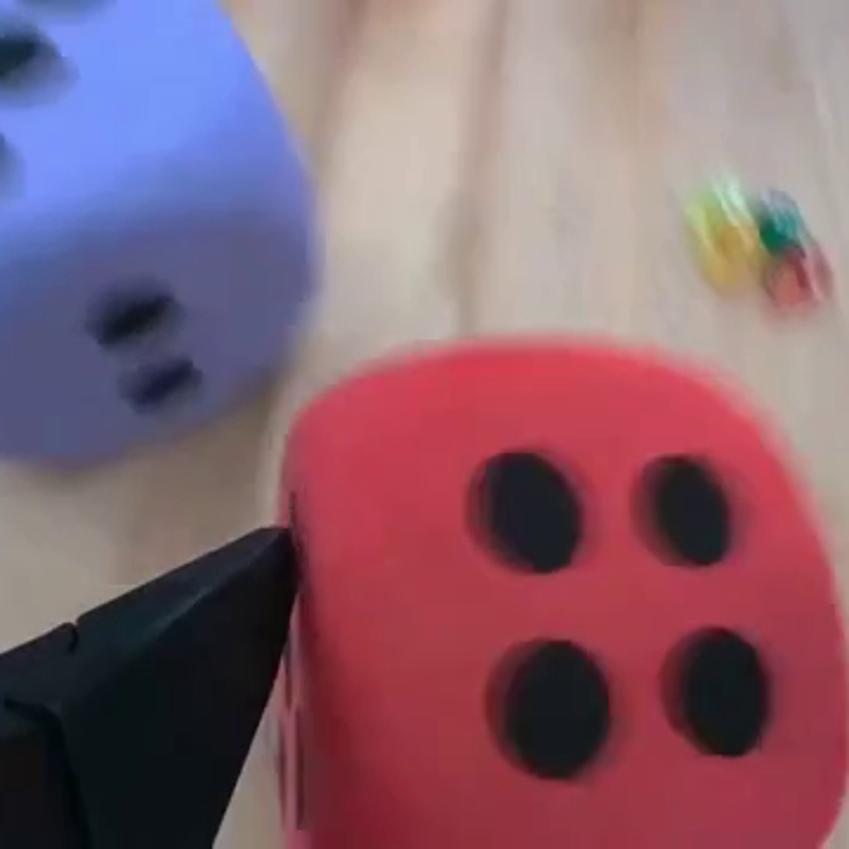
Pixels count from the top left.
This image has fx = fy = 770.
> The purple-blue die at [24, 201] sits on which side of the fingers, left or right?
Left
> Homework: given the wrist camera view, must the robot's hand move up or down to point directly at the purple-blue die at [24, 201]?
Up
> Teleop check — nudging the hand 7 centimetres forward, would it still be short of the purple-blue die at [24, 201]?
No
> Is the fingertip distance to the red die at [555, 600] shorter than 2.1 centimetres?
Yes
